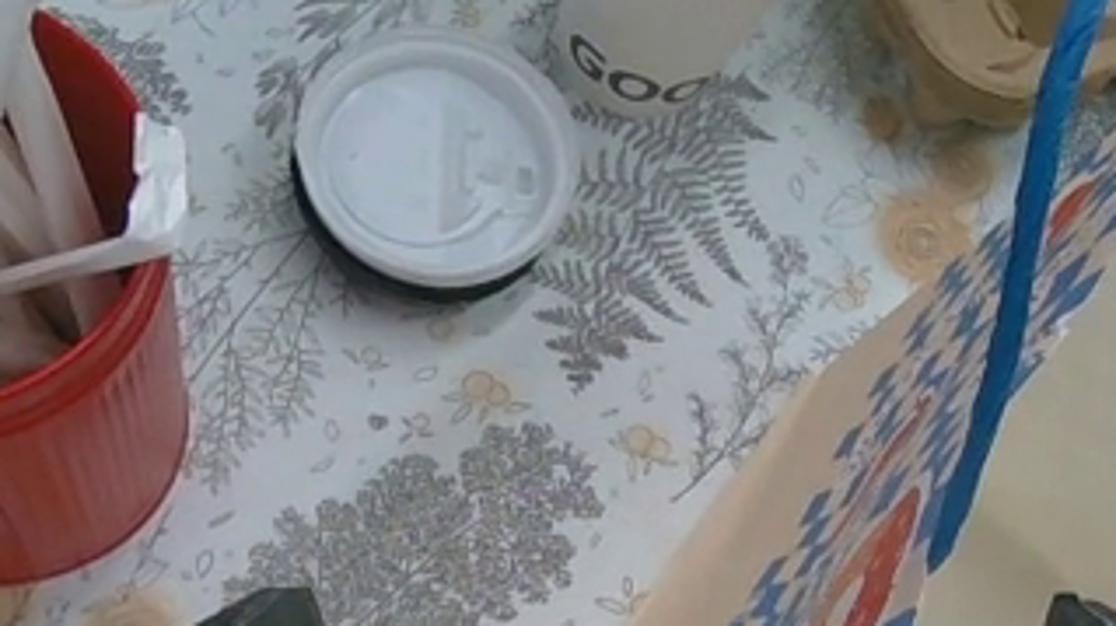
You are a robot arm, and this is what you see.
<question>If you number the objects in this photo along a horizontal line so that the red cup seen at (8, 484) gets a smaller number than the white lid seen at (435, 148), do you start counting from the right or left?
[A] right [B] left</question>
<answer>B</answer>
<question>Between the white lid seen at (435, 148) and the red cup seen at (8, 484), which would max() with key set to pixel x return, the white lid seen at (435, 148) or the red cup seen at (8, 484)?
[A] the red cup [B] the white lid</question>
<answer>B</answer>
